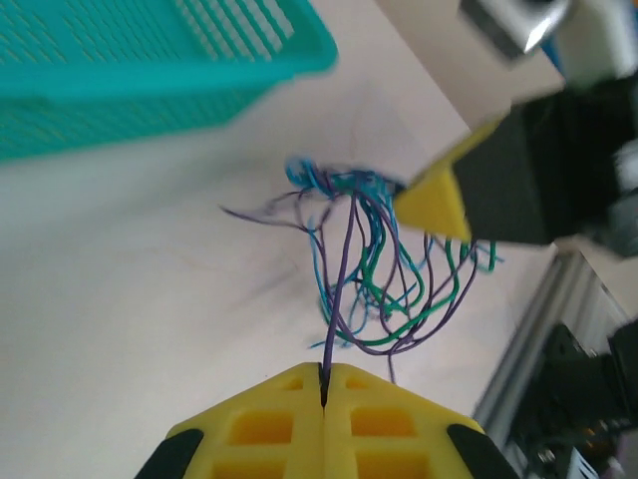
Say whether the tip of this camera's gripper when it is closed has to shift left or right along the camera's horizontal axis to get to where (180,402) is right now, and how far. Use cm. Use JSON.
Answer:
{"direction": "left", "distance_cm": 8.0}

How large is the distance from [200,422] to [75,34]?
12.83 inches

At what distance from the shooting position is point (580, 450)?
1.330ft

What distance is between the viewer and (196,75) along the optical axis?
0.638 ft

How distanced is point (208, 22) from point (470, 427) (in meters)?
0.35

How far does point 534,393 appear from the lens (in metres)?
0.40

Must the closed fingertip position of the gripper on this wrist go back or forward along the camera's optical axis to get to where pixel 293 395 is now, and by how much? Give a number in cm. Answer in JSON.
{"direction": "back", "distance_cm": 1.8}

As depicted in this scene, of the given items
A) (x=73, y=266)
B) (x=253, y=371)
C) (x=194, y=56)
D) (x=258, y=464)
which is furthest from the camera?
(x=194, y=56)

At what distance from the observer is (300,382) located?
0.08 metres

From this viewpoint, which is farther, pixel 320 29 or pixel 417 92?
pixel 417 92

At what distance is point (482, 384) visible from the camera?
0.37 metres

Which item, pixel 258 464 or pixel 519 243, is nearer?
pixel 258 464

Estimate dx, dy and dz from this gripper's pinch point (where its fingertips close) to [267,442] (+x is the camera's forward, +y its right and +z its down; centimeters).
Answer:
(-2.2, -1.1, 0.2)

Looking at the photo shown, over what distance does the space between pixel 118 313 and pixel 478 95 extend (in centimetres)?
63.9

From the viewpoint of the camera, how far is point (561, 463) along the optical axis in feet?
1.22

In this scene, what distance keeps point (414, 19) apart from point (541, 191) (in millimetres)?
629

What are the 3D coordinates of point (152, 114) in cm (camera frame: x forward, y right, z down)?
(24.0, -10.3, -7.7)

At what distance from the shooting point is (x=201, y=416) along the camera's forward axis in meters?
0.07

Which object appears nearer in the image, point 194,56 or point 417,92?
point 194,56

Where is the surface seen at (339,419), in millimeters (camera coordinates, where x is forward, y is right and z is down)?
(67, 3, 31)

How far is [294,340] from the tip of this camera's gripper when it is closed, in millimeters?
190

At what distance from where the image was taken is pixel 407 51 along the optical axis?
60.8 cm

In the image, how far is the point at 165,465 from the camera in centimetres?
5.5

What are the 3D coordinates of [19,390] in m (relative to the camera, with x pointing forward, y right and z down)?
(0.185, -0.143, 0.072)

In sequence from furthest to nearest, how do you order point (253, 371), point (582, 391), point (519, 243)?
point (582, 391), point (253, 371), point (519, 243)

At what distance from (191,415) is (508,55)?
9.81 inches

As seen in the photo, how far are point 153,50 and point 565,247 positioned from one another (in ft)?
2.10
